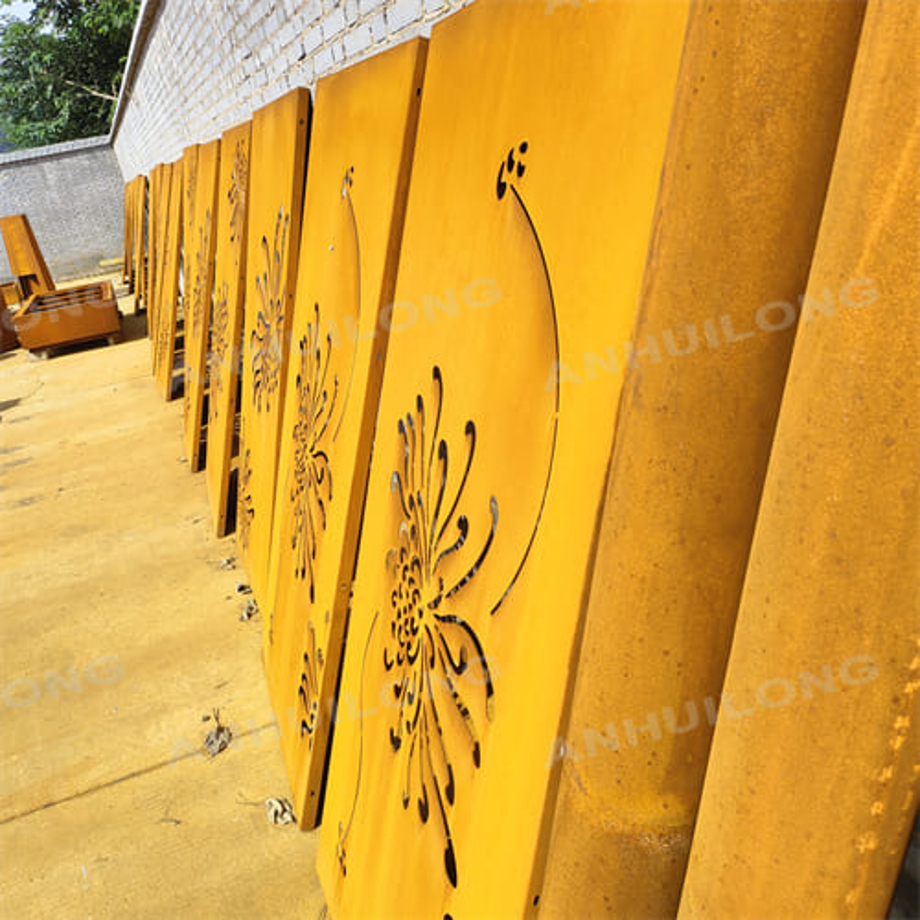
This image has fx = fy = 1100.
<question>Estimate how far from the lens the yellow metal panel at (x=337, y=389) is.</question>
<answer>About 8.1 feet.</answer>
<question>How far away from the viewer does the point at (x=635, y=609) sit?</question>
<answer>It's about 4.7 feet away.</answer>
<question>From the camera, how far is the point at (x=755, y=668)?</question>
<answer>I'd estimate 4.5 feet.</answer>
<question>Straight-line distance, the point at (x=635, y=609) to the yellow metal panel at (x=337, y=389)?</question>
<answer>3.9 feet or so.</answer>
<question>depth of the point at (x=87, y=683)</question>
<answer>It's 10.6 feet away.</answer>
